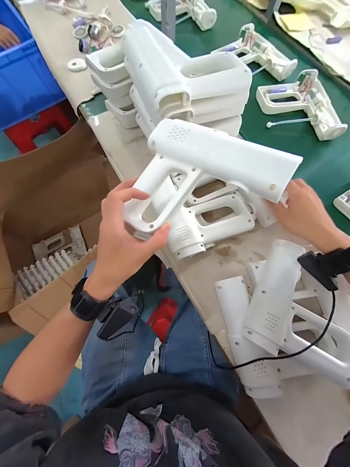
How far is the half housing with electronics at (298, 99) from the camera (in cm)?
54.1
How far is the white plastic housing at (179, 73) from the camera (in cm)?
35.4
